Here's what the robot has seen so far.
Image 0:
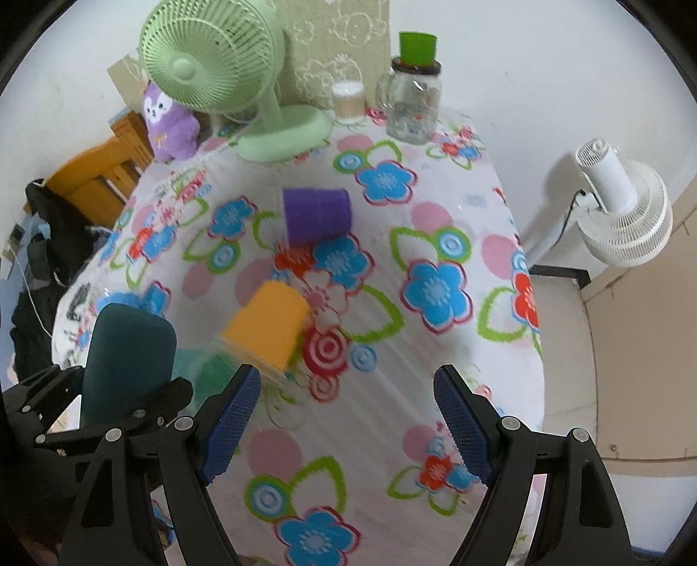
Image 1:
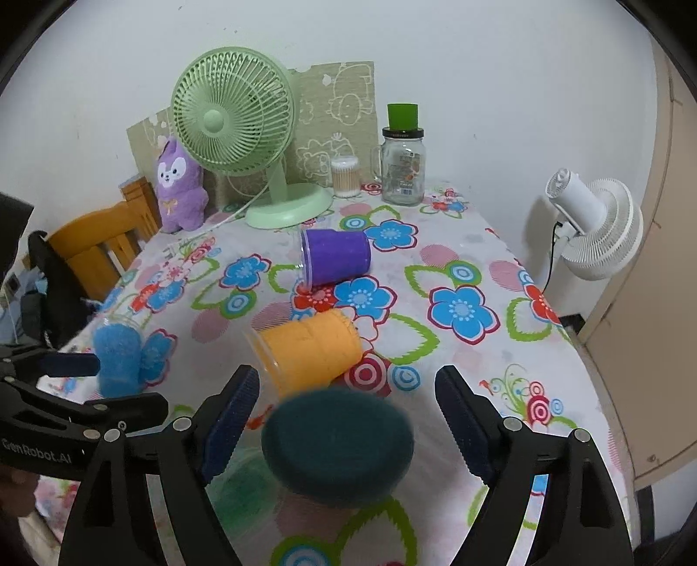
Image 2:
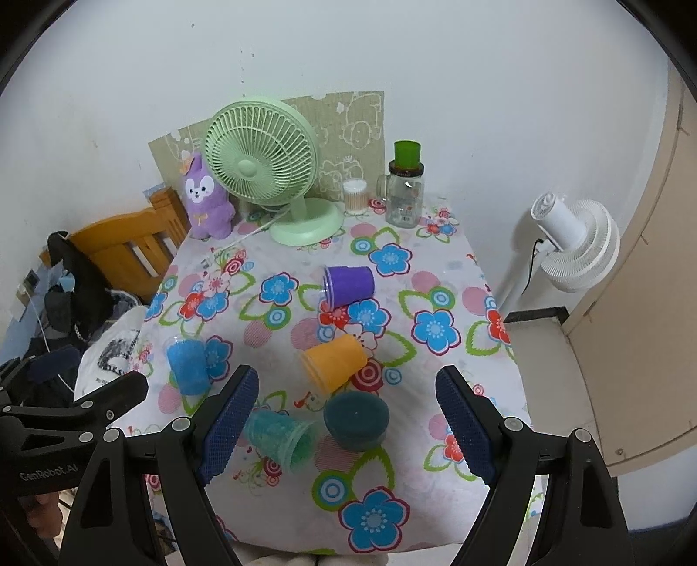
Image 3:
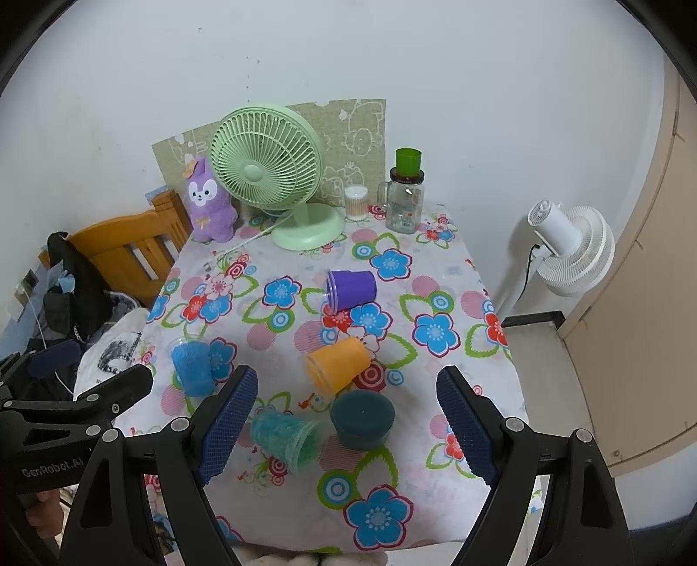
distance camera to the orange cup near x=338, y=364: 34cm.
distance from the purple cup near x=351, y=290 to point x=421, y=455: 27cm.
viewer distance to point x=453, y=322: 43cm.
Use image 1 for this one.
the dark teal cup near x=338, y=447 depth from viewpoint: 9cm.
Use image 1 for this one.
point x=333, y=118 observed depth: 47cm.
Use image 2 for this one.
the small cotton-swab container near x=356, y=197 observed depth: 58cm.
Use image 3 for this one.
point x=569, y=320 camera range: 106cm.
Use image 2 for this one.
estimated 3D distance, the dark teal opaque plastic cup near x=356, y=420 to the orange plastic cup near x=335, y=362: 10cm.
